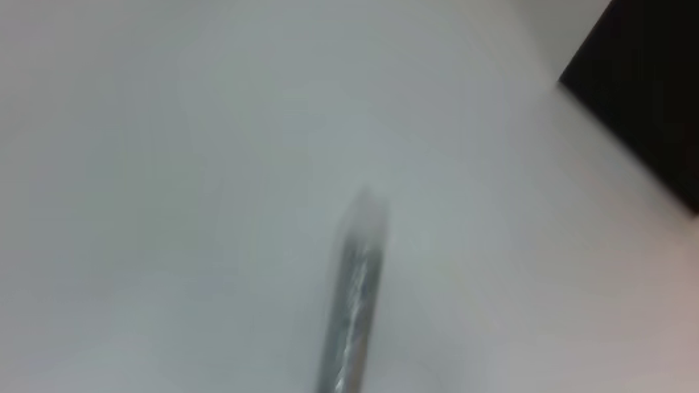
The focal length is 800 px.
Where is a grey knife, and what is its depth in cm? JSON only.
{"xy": [342, 375], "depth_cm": 26.3}
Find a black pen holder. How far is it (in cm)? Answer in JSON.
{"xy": [653, 85], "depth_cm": 25.2}
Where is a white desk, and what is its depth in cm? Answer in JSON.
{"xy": [73, 244], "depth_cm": 28.5}
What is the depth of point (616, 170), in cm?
29.1
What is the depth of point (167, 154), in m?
0.30
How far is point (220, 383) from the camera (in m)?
0.27
